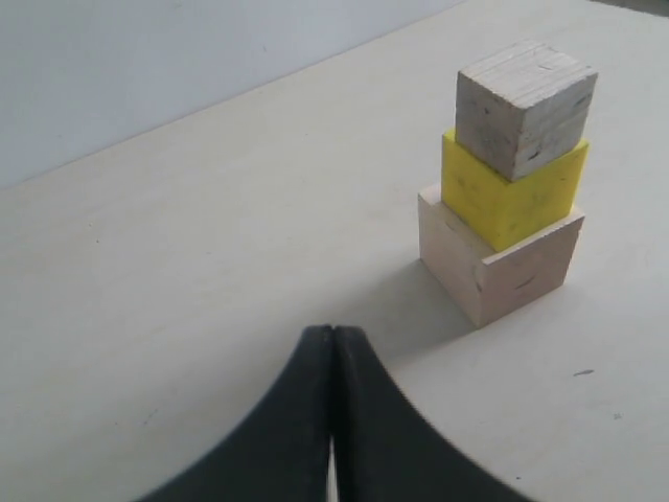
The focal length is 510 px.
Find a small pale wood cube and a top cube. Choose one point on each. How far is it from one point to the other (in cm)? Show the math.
Small pale wood cube: pixel (491, 282), depth ≈ 34.3 cm
Top cube: pixel (524, 99), depth ≈ 25.4 cm
Gap across the image ≈ 10.0 cm
Depth gap = 34.3 - 25.4 = 8.9 cm
Straight-line distance = √(gap across the image² + depth gap²) = √(10.0² + 8.9²) = 13.4 cm
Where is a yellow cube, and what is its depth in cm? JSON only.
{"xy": [503, 209], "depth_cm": 30.1}
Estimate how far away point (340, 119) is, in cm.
57.9
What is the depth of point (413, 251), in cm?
44.0
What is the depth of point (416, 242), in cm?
44.7
